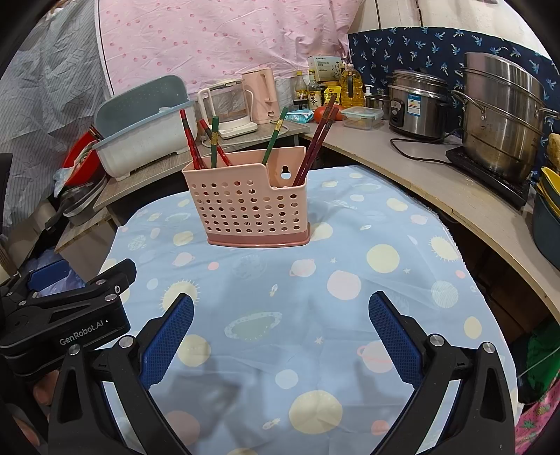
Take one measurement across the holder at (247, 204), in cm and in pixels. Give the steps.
Actual span ≈ 16.0 cm
Edges: (243, 151), (249, 247)
Span in the image = √((249 − 243)² + (247 − 151)²) = 96 px
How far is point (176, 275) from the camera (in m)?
0.333
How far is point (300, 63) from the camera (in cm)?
91.0
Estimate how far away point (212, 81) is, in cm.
76.4
